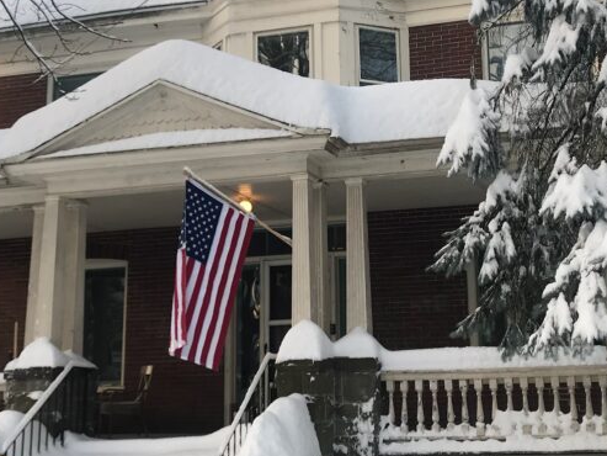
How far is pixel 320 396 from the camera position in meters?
9.54

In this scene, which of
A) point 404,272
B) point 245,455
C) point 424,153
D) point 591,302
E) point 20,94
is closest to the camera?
point 591,302

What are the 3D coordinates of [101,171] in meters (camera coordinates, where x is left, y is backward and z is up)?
(2.25, -10.70, 0.63)

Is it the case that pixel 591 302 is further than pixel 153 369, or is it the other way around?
pixel 153 369

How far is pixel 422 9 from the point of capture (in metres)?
13.6

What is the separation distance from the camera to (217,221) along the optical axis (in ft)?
29.6

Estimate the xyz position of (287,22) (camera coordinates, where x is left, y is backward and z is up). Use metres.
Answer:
(0.23, -13.63, 2.96)

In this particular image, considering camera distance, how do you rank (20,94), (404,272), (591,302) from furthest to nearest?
(20,94)
(404,272)
(591,302)

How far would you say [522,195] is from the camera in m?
8.49

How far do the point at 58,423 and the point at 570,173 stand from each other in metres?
5.91

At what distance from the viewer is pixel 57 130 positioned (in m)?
10.5

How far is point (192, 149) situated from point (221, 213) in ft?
4.21

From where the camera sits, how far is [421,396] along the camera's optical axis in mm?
9680

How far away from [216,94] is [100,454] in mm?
3873

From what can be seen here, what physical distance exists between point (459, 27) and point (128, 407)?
271 inches

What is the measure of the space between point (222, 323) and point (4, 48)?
8350 millimetres

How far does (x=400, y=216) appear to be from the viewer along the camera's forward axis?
504 inches

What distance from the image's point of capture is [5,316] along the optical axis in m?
14.7

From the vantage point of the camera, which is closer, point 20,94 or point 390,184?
point 390,184

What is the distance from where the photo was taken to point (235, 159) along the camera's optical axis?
10.2m

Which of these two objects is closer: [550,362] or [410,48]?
[550,362]

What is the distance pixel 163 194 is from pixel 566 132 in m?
5.13

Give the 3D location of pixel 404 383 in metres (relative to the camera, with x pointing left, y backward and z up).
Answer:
(-1.01, -9.62, -1.54)
